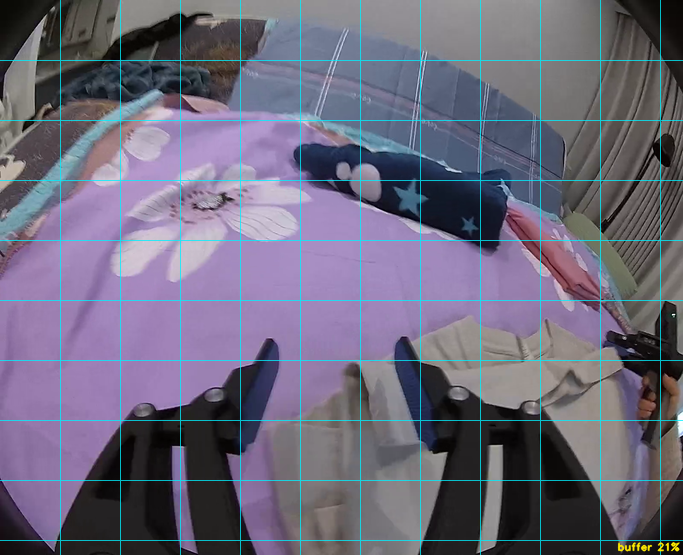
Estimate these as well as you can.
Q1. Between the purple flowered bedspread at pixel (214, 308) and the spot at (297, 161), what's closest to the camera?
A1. purple flowered bedspread at pixel (214, 308)

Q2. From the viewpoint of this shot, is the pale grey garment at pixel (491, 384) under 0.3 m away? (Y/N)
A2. Y

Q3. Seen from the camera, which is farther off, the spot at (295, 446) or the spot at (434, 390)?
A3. spot at (295, 446)

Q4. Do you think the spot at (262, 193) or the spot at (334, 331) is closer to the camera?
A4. spot at (334, 331)

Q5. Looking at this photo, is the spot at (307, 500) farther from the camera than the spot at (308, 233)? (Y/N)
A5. N

